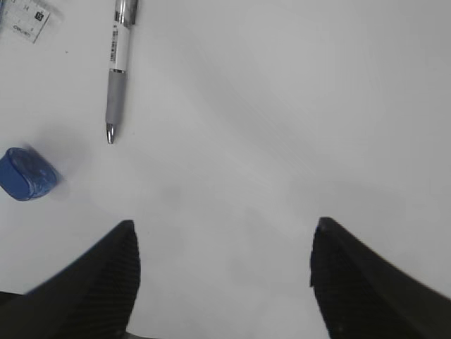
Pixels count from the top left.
gripper centering move for the pen at column 118, row 79 ... Left: 7 cm / up: 2 cm
remaining end effector advance to the pen at column 118, row 79 ... 16 cm
sideways move to the blue pencil sharpener at column 29, row 176 ... Left: 13 cm
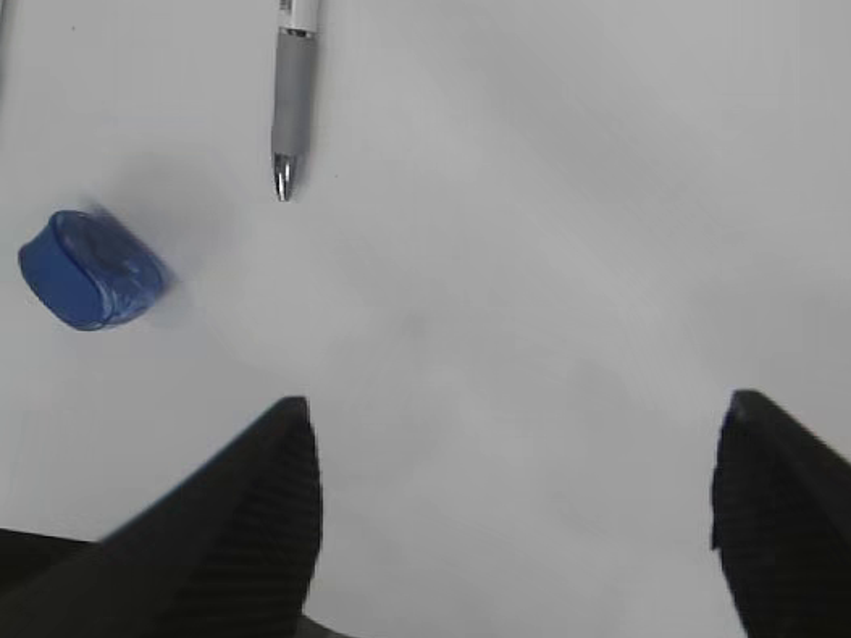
gripper centering move for the pen at column 296, row 94 ... Left: 7 cm / up: 1 cm
remaining end effector advance to the pen at column 296, row 94 ... 16 cm
